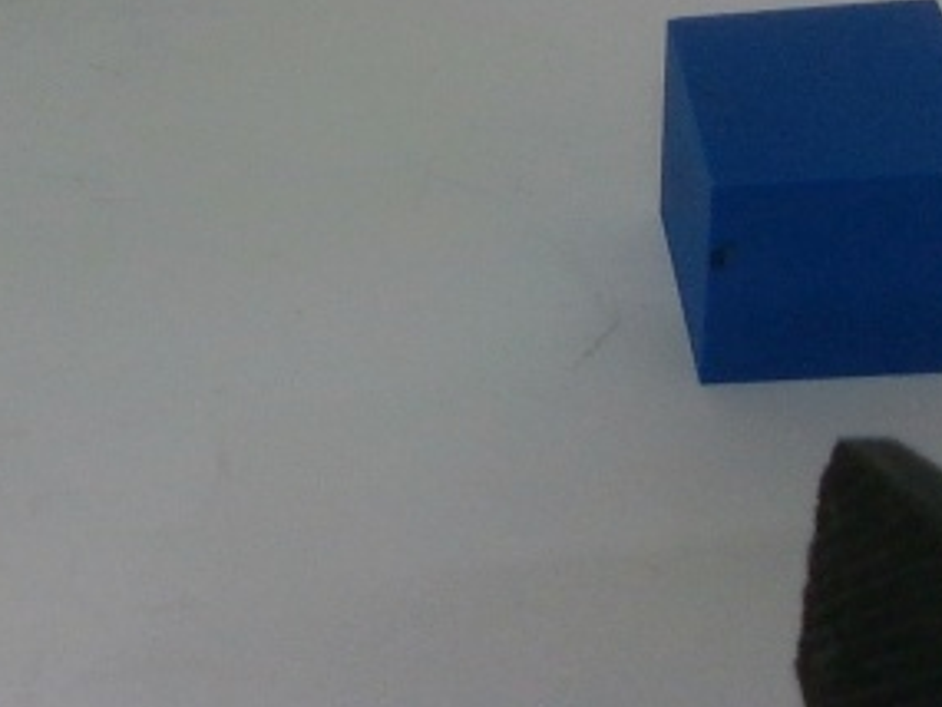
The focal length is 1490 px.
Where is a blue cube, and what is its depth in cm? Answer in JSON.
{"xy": [841, 166], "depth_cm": 25.6}
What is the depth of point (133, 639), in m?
0.258
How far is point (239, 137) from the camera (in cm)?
36.3
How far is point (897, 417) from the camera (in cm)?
27.6
